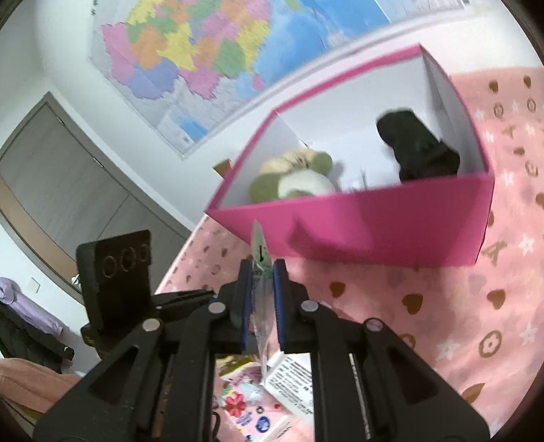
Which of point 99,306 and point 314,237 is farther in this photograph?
point 314,237

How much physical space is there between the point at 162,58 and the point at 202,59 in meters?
0.137

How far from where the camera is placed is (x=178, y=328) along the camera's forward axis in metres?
0.067

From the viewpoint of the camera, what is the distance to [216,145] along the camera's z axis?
0.595 meters

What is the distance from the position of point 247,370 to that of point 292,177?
22.2cm

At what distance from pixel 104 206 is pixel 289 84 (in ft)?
4.514

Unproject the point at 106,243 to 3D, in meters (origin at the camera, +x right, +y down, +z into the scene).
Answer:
(-0.128, 0.019, 0.128)

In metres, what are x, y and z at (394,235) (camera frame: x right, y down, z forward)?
(0.086, 0.011, 0.132)

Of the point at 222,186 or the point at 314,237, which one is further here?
the point at 222,186

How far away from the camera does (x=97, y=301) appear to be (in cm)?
11.1

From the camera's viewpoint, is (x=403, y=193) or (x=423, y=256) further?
(x=423, y=256)

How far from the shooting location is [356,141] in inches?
12.35

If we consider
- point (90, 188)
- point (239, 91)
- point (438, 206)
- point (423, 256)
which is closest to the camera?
point (438, 206)

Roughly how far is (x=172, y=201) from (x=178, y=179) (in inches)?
17.08

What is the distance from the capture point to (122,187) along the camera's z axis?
1173mm

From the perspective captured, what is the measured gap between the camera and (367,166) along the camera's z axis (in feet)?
0.876

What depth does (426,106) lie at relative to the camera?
21.8 centimetres

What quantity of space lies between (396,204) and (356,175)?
0.182 meters

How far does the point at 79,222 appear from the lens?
0.966 metres

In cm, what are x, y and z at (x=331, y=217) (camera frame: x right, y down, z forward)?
(4.2, -0.2, 14.8)

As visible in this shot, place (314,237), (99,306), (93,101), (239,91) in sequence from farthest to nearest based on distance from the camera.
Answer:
(93,101), (239,91), (314,237), (99,306)

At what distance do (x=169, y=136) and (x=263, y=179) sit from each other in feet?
1.874

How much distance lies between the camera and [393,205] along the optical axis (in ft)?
0.352
